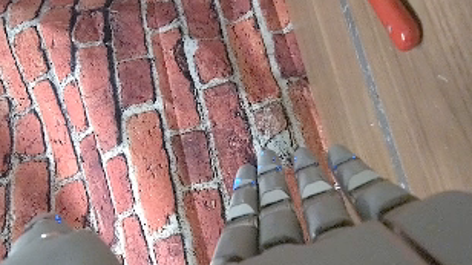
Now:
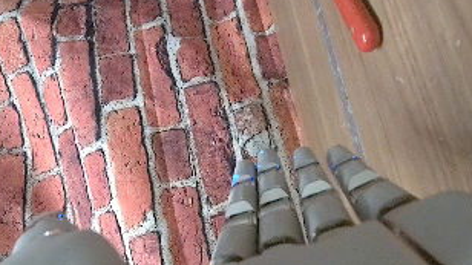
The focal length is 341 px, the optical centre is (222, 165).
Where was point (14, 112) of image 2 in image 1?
[36, 119]
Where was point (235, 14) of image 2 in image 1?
[251, 13]
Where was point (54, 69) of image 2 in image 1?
[74, 76]
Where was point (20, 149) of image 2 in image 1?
[43, 155]
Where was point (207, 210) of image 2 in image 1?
[230, 212]
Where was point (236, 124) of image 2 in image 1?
[256, 125]
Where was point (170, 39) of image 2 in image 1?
[187, 40]
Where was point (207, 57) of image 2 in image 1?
[225, 58]
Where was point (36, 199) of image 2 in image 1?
[60, 204]
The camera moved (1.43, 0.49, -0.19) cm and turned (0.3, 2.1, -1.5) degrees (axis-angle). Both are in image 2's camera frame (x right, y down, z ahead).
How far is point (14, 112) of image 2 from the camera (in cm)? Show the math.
Same point in image 1: (36, 119)
Lens distortion: small
Corrected for the turn = (36, 119) rotated by (-0.3, -2.1, 1.5) degrees = (21, 115)
Shift in x = 21 - 14 = 7 px, too small to triangulate
Estimated depth ≈ 66.9 cm
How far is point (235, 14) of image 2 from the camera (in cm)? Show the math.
Same point in image 1: (251, 13)
Lens distortion: small, but non-square pixels can throw off triangulation
Estimated depth ≈ 64.0 cm
